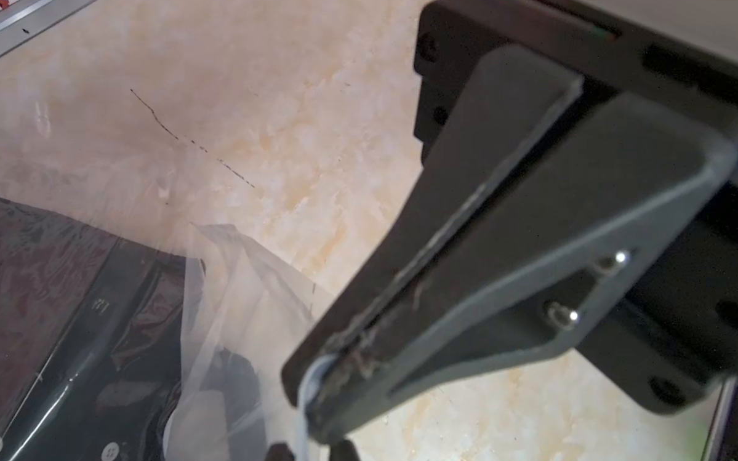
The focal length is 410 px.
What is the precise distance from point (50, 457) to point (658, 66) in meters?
0.341

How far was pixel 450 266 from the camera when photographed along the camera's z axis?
0.078m

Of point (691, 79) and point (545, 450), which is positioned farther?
point (545, 450)

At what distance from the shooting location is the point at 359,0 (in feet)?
1.592

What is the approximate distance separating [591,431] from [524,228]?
39.5 cm

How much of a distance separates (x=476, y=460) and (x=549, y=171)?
33.4 cm

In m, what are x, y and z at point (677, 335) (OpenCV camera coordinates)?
(0.071, 0.023, 0.109)

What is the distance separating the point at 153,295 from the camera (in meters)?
0.304

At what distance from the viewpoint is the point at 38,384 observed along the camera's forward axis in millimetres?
248

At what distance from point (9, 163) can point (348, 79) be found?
1.059 ft

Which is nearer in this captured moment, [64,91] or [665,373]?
[665,373]

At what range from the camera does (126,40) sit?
1.223 ft

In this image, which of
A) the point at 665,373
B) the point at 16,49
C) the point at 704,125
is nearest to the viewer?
the point at 704,125

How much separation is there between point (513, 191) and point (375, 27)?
451mm

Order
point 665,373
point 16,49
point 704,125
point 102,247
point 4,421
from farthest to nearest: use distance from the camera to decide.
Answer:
point 16,49, point 102,247, point 4,421, point 665,373, point 704,125

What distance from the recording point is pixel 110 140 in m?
0.336

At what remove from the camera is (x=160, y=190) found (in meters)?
0.336

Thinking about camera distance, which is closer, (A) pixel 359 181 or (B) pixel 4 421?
(B) pixel 4 421

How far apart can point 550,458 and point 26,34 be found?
1.955 feet

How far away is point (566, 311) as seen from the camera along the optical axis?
104 mm

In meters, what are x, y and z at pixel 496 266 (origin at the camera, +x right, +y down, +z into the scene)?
(0.021, 0.006, 0.076)

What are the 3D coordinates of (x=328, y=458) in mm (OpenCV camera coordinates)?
(-9, 45, 87)

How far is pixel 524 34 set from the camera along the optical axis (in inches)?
3.81
